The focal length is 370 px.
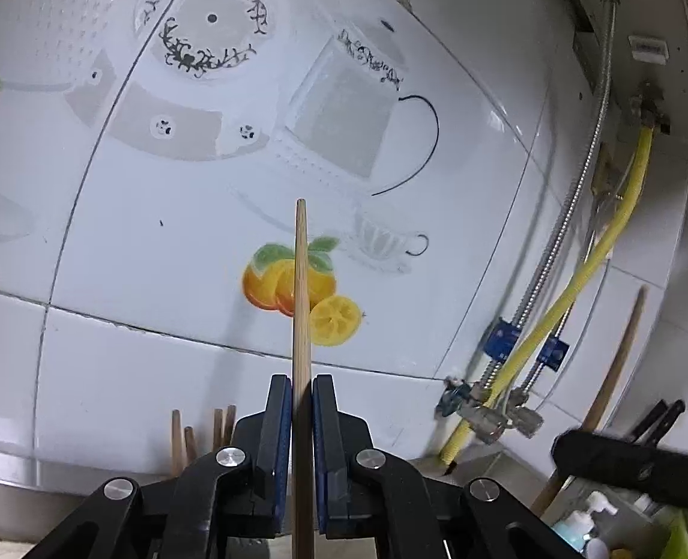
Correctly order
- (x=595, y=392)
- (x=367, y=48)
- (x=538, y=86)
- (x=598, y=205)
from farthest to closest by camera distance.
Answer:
(x=595, y=392) → (x=598, y=205) → (x=538, y=86) → (x=367, y=48)

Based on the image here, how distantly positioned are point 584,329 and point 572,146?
281 mm

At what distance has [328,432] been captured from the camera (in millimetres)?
90

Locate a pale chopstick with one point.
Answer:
(302, 304)

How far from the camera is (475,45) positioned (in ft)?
0.800

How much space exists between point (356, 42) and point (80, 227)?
18.2 cm

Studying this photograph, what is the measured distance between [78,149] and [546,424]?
0.677 meters

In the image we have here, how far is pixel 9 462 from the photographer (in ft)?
0.430

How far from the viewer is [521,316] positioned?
1.152ft

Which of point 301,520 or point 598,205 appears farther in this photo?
point 598,205

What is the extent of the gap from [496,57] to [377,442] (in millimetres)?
378

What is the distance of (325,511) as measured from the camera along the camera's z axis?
0.066 m

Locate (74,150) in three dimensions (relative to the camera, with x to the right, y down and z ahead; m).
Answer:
(-0.119, -0.060, 0.126)

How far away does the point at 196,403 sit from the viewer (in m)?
0.210

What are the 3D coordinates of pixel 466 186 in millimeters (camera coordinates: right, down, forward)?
(101, -76, 286)

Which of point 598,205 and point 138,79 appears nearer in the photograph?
point 138,79

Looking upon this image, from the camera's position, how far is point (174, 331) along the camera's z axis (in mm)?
186

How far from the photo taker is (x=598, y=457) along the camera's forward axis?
0.098 meters
